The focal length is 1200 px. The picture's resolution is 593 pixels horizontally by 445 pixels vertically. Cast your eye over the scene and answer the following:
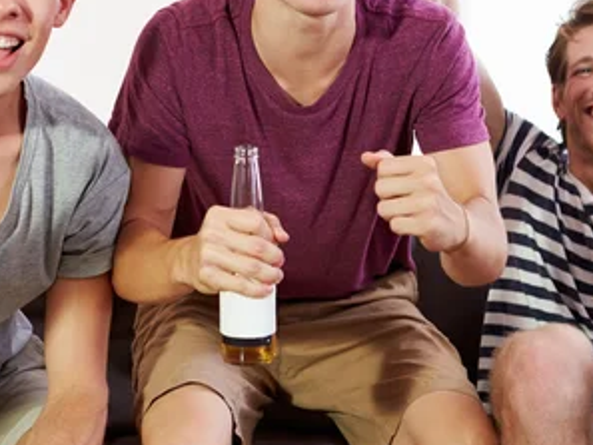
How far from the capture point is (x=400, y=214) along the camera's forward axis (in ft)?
5.66

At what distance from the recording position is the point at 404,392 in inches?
80.1

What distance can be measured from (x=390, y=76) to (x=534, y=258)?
0.44m

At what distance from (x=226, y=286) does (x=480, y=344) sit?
2.78 ft

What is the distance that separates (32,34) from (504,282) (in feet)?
3.19

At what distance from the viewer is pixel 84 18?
6254 millimetres

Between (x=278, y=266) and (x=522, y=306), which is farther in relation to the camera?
(x=522, y=306)

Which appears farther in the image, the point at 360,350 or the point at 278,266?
the point at 360,350

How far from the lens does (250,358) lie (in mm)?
1754

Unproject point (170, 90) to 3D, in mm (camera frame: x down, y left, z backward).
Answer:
(-227, 217, -2066)

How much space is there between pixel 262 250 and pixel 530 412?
0.54 m

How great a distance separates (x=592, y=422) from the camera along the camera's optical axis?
6.54ft

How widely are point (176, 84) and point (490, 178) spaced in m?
0.56

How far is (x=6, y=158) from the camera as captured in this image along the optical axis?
74.3 inches

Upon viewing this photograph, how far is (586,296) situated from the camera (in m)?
2.22

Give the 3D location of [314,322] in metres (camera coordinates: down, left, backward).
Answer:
(0.18, -0.03, -2.17)

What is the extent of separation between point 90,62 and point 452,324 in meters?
4.17

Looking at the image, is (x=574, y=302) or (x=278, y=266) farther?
(x=574, y=302)

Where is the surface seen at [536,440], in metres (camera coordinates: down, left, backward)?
(0.34, -0.38, -1.91)

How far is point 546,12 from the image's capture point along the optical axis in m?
6.85

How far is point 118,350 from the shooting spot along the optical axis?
249 centimetres
